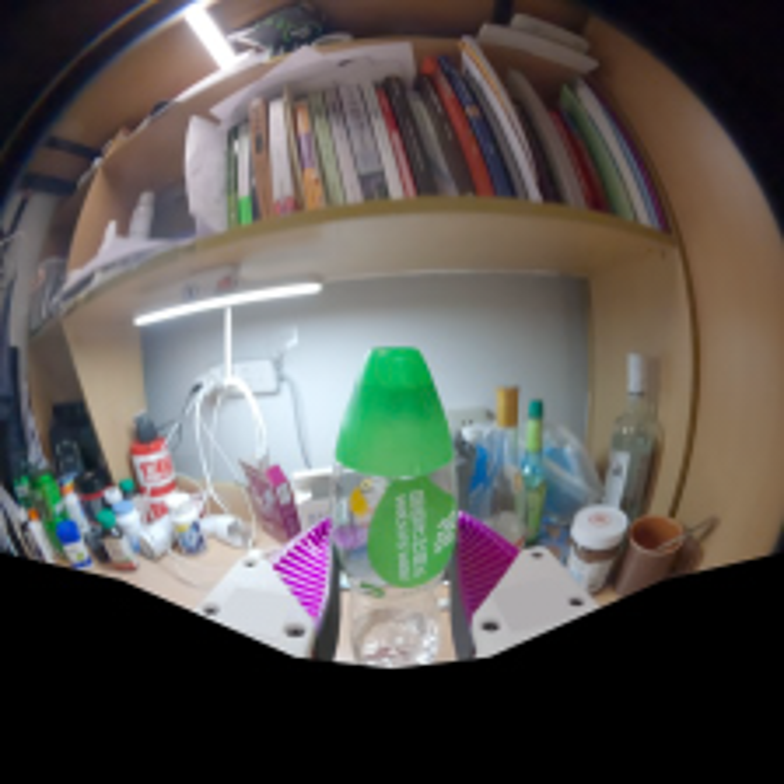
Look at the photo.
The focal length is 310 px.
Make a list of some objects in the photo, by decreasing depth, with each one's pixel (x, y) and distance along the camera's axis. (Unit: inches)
- clear glass bottle: [638, 432]; 12.7 in
- book: [313, 187]; 10.5 in
- book: [439, 169]; 10.5 in
- book: [285, 201]; 10.5 in
- book: [323, 141]; 10.4 in

